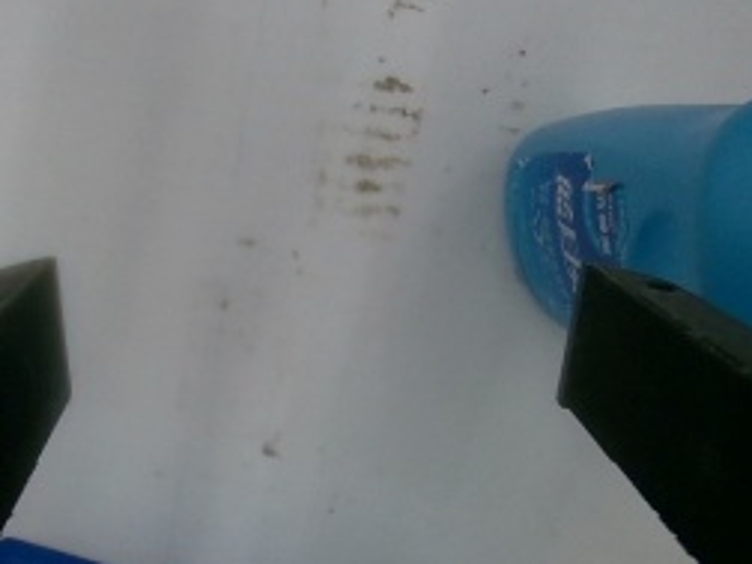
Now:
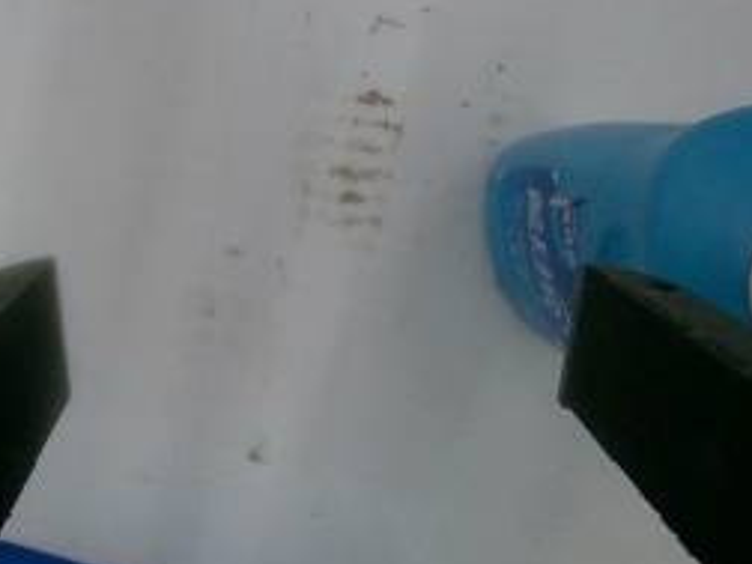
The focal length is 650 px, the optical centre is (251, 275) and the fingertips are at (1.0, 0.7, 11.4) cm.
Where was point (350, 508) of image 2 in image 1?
[365, 504]
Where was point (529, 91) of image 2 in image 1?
[553, 76]
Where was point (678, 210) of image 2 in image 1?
[732, 192]
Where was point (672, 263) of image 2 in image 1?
[725, 247]
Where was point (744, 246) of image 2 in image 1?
out of view
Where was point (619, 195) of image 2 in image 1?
[663, 178]
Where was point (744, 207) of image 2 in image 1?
out of view
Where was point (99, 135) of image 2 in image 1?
[106, 125]
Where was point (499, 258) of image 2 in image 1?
[522, 247]
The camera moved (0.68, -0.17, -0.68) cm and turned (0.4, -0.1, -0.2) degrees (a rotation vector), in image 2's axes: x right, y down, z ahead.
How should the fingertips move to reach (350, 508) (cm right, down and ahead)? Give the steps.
Match in image 1: (365, 504)
Lens distortion: small
Without the rotation = (365, 504) rotated by (-0.4, 0.1, 0.2) degrees = (366, 510)
Disparity in x = 366 − 350 = 16 px
Pixels from centre = 366 − 251 = 115 px
Depth = (focal length × move right − pixels from centre × move ahead) / disparity = (650 × 0.68 − 115 × (-0.68)) / 16 = (442 − (-78.2)) / 16 = 520.2 / 16 = 32.5 cm
Right of the camera = (x − centre x) × depth / focal length = (350 − 251) × 32.5 / 650 = 5.0 cm
Down from the camera = (y − centre y) × depth / focal length = (508 − 275) × 32.5 / 650 = 11.7 cm
Offset = (right, down, depth) − fingertips = (5.0, 11.7, 32.5) − (1.0, 0.7, 11.4) = (4.0, 11.0, 21.1) cm
Would closing now pinch that exact spot? no
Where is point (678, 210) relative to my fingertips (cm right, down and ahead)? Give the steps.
Match in image 1: (732, 192)
Lens distortion: small
Without the rotation = (732, 192) rotated by (-0.4, 0.1, 0.2) degrees = (734, 198)
Disparity in x = 734 − 678 = 56 px
Pixels from centre = 734 − 251 = 483 px
Depth = (focal length × move right − pixels from centre × move ahead) / disparity = (650 × 0.68 − 483 × (-0.68)) / 56 = (442 − (-328.44)) / 56 = 770.44 / 56 = 13.8 cm
Right of the camera = (x − centre x) × depth / focal length = (678 − 251) × 13.8 / 650 = 9.1 cm
Down from the camera = (y − centre y) × depth / focal length = (210 − 275) × 13.8 / 650 = -1.4 cm
Offset = (right, down, depth) − fingertips = (9.1, -1.4, 13.8) − (1.0, 0.7, 11.4) = (8.1, -2.1, 2.4) cm
Would closing now pinch that exact spot? no
